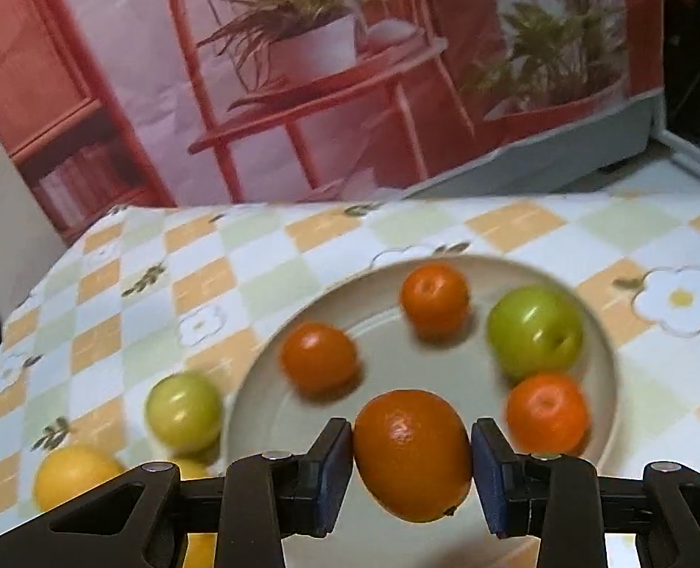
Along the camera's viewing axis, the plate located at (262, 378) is 30.8 cm out.
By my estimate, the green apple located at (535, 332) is 23.6 cm from the camera.
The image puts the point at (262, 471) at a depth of 9.5 cm.
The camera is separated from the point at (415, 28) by 85.2 cm.
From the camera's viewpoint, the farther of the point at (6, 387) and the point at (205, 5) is the point at (205, 5).
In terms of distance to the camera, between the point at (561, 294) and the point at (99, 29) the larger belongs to the point at (99, 29).
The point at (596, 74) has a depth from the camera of 97.7 cm.
